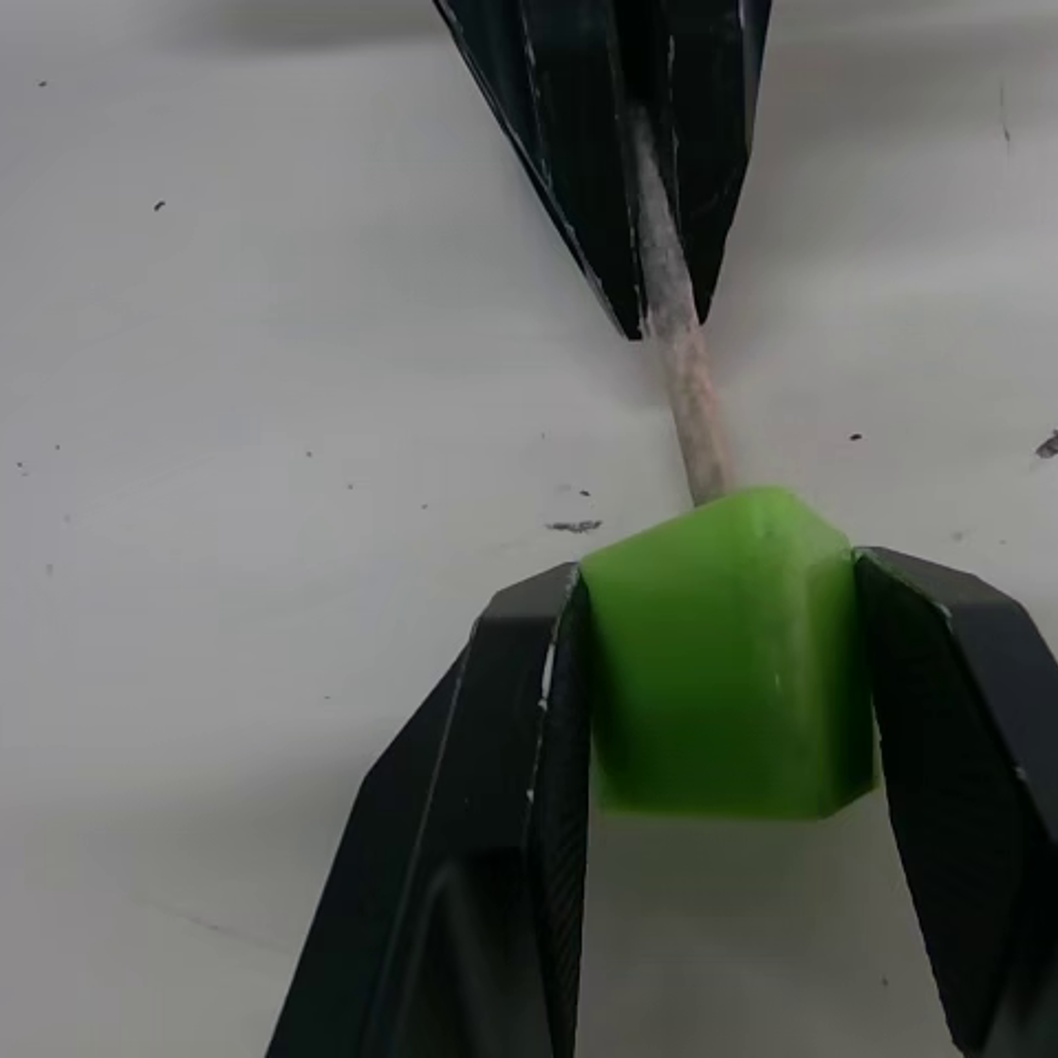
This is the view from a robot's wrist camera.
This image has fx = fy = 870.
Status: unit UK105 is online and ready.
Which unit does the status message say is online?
UK105
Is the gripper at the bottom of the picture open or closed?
Closed around an object
How wide does the light green block at x=726, y=651 measure?
Around 2.7 centimetres.
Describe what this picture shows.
Black gripper fingers at the bottom hold a green block with a thin pale stick against it, while another pair of black jaws at the top grips the stick, above a white surface with dark specks.
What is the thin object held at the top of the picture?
A thin, pale stick
